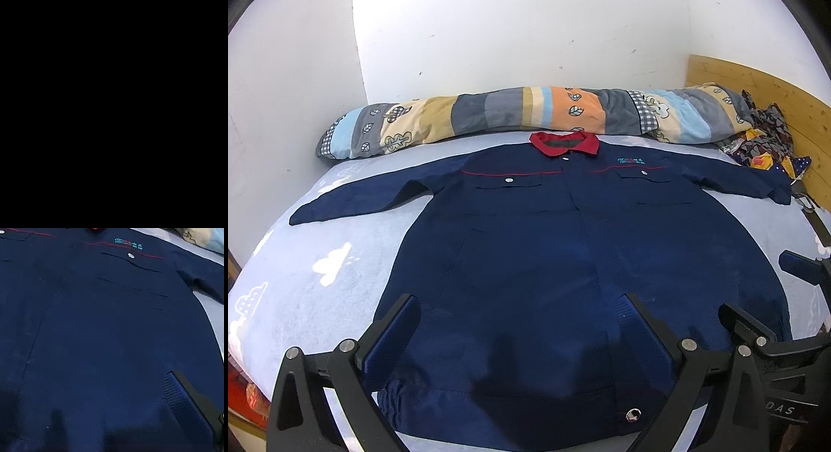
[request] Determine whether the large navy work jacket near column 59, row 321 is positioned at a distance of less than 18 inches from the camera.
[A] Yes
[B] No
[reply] [A] Yes
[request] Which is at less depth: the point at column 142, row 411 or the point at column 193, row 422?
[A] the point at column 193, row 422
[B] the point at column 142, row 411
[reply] [A] the point at column 193, row 422
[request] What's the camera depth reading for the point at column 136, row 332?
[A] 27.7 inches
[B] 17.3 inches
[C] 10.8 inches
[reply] [C] 10.8 inches
